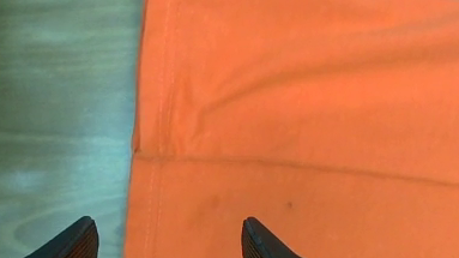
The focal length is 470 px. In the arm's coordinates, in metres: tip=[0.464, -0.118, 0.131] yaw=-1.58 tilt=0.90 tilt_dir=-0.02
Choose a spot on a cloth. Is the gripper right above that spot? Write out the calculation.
Cloth: pixel (387, 126)
Going straight down, the gripper lands at: (173, 208)
Error right in the image ≈ 0.117 m
Error up in the image ≈ 0.044 m
Image right, in the arm's axes = (cos(yaw), sin(yaw)) = (cos(-1.58), sin(-1.58)) = (-0.009, -1.000)
Image up, in the arm's axes = (-sin(yaw), cos(yaw)) = (1.000, -0.009)
Move = error right × image right + error up × image up = 0.117 × (-0.009, -1.000) + 0.044 × (1.000, -0.009) = (0.043, -0.117) m
Target = tip + move = (0.464, -0.118) + (0.043, -0.117) = (0.507, -0.235) m
Distance to move = √(0.043² + (-0.117)²) = 0.125 m
Lined up (within 0.02 m)? 0.125 ≥ 0.02, so no
